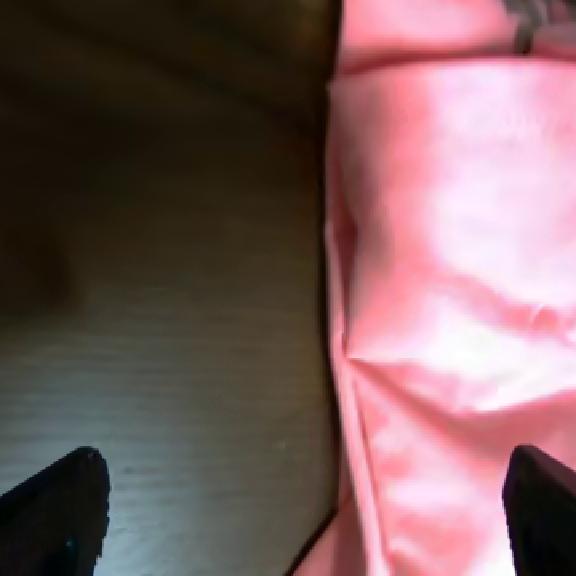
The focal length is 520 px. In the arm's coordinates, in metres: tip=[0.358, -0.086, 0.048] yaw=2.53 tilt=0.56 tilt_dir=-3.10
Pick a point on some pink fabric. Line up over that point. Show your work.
Pink fabric: at (557, 178)
Where the gripper would land: (201, 384)
Offset right in the image ≈ 0.100 m
Offset up in the image ≈ 0.060 m
Image right, in the arm's axes = (cos(yaw), sin(yaw)) = (cos(2.53), sin(2.53)) = (-0.819, 0.574)
Image up, in the arm's axes = (-sin(yaw), cos(yaw)) = (-0.574, -0.819)
Move = offset right × image right + offset up × image up = 0.100 × (-0.819, 0.574) + 0.060 × (-0.574, -0.819) = (-0.116, 0.008) m
Goal = tip + move = (0.358, -0.086) + (-0.116, 0.008) = (0.242, -0.078) m
Distance to move = √((-0.116)² + 0.008²) = 0.116 m
Already lined up (within 0.02 m)? 0.116 ≥ 0.02, so no
